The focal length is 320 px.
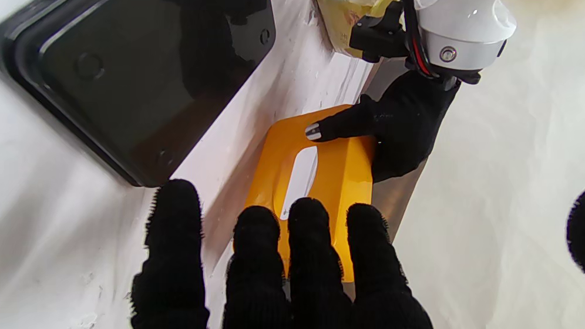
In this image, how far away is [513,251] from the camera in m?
0.54

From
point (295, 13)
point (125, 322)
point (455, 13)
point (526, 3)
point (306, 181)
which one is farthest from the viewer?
point (526, 3)

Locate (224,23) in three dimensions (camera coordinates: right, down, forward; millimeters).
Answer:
(-42, -88, 204)

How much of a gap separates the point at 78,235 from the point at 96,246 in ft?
0.06

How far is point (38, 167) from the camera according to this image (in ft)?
0.51

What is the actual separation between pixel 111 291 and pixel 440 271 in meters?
0.51

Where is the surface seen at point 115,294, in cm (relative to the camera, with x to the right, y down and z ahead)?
(-12.4, 9.2, 23.4)

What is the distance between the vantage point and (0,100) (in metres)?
0.13

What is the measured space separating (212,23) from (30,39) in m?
0.10

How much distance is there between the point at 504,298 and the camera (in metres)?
0.51

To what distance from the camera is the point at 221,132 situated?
0.28 metres

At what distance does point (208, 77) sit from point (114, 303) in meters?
0.17

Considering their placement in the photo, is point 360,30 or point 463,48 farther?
point 360,30

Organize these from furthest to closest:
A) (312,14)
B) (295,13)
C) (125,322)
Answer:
(312,14)
(295,13)
(125,322)

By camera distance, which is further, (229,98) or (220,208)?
(220,208)

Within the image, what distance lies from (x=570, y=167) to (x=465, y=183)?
0.20 meters

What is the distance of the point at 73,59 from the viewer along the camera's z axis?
5.27 inches

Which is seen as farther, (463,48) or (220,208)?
(220,208)

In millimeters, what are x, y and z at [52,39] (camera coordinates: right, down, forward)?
(-89, -46, 126)

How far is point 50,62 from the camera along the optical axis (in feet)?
0.42

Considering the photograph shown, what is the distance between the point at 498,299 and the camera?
1.672 ft

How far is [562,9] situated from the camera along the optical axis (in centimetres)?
75.5

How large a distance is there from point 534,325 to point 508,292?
0.185 feet
